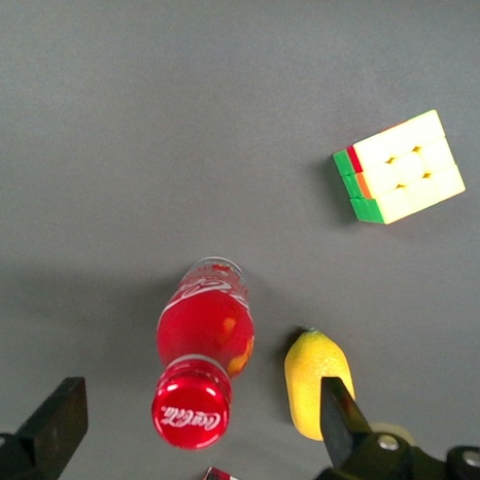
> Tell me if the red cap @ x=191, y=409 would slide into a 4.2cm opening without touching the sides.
yes
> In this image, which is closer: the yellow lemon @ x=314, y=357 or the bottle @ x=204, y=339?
the bottle
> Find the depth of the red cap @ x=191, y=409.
13.6cm
